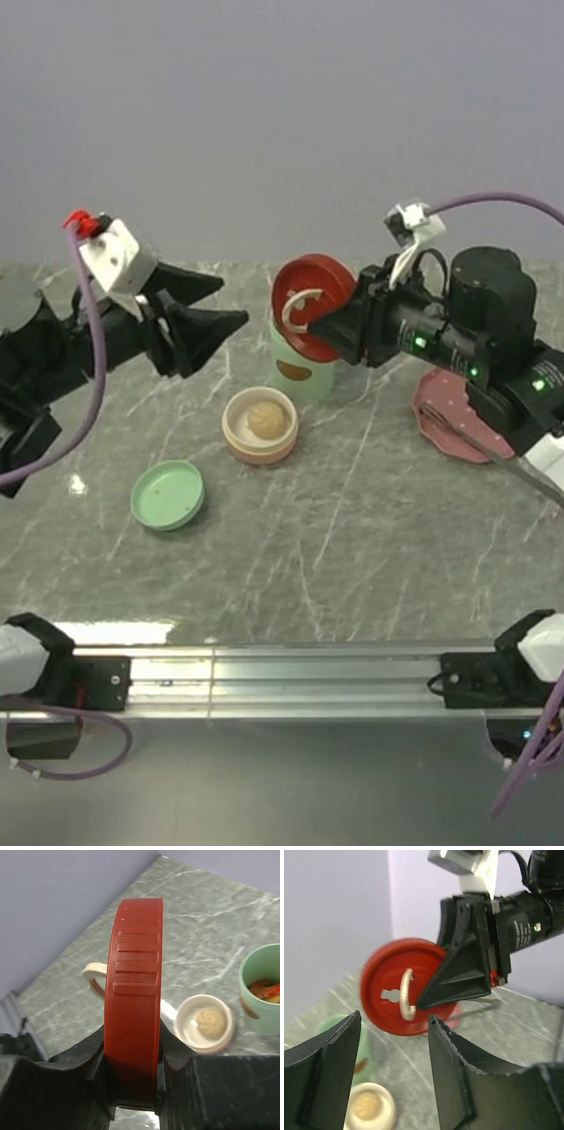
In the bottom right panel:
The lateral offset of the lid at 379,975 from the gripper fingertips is 0.8 in left.
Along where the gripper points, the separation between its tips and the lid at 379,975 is 3.5 in.
